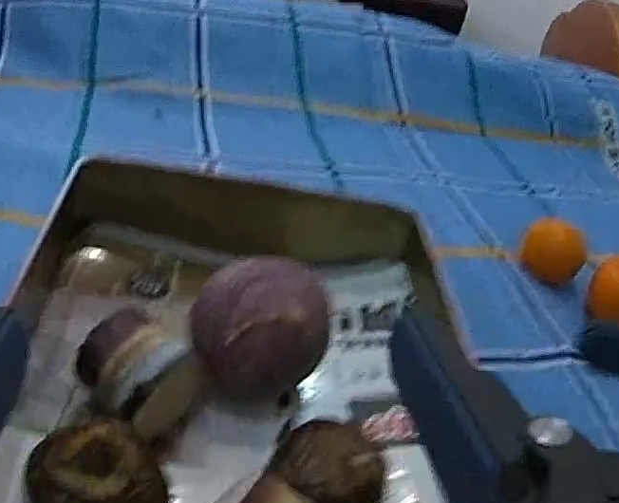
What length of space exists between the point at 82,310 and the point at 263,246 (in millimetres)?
86

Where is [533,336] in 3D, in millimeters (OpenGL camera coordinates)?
(112, -45, -274)

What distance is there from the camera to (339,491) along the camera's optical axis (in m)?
0.16

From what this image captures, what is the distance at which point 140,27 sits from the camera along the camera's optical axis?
39.4 centimetres

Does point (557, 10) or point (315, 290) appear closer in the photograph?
point (315, 290)

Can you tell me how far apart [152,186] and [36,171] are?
0.09m

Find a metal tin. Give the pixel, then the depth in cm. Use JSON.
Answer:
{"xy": [127, 193], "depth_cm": 24.0}

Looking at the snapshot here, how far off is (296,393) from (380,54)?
320 millimetres

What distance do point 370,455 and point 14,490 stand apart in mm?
108

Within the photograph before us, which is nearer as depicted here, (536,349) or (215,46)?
(536,349)

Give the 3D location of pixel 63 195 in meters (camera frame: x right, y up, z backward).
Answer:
(-0.091, 0.019, -0.201)

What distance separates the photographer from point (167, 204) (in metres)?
0.25

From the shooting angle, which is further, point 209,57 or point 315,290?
point 209,57

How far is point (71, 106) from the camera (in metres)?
0.35

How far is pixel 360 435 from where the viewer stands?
17.8cm

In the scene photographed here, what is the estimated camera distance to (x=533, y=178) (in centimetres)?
41.9

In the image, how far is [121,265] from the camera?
0.795ft

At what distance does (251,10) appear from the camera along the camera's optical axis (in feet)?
1.40
